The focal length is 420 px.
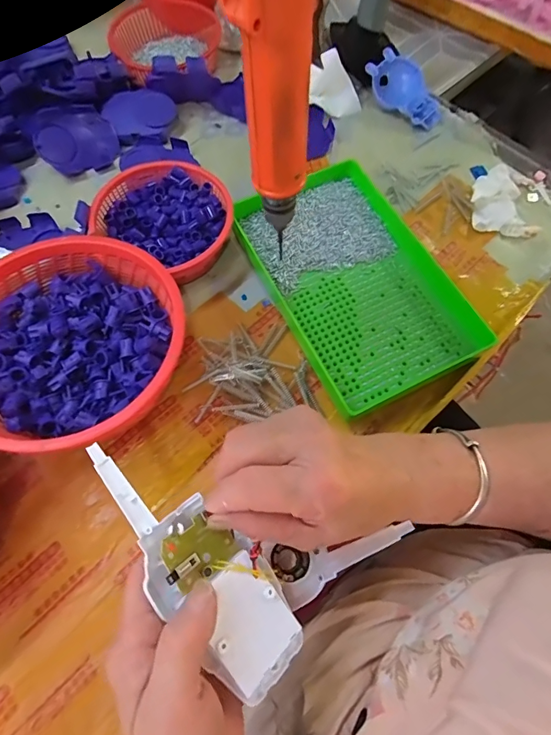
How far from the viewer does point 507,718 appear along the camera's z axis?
0.18m

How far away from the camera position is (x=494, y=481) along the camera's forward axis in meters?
0.28

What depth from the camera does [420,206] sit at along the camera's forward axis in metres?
0.46

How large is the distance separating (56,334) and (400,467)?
28.6 centimetres

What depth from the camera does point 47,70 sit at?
1.574 ft

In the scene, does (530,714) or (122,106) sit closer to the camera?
(530,714)

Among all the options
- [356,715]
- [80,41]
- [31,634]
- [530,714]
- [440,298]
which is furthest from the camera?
[80,41]

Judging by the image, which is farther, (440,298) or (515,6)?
(515,6)

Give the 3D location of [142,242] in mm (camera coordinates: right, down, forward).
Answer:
(-132, -124, 417)

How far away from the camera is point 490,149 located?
0.50 m

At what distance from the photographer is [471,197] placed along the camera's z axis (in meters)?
0.45

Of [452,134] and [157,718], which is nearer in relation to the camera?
[157,718]

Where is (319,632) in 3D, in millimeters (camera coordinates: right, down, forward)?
(33, 198, 313)

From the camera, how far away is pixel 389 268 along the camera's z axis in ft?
1.36

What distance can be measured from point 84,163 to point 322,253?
29.9 centimetres

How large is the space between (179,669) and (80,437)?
0.503ft

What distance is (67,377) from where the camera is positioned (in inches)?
13.51

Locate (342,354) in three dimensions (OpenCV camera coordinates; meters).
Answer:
(0.061, -0.012, 0.382)

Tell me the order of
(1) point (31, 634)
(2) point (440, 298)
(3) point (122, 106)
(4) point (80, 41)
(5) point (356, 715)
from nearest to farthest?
(5) point (356, 715) < (1) point (31, 634) < (2) point (440, 298) < (3) point (122, 106) < (4) point (80, 41)

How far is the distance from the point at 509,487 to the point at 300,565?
14.9cm

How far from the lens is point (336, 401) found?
37.2 centimetres

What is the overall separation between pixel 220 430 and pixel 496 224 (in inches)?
13.91

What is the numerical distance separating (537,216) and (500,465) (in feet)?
1.06
